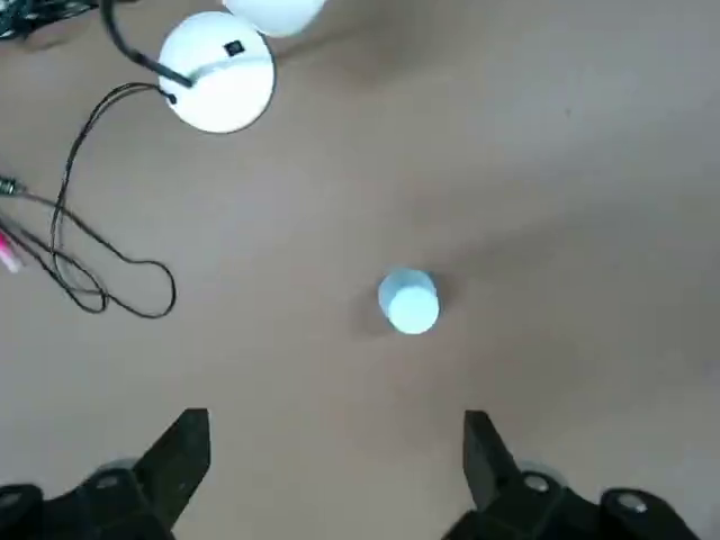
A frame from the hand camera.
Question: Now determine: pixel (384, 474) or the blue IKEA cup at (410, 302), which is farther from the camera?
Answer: Pixel (384, 474).

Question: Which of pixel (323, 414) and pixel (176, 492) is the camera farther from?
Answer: pixel (323, 414)

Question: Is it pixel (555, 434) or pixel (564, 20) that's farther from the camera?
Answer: Pixel (555, 434).

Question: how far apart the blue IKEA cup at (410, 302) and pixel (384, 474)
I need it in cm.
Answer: Just about 28.5 centimetres.

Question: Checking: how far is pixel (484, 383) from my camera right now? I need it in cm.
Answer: Maybe 60.1 centimetres.

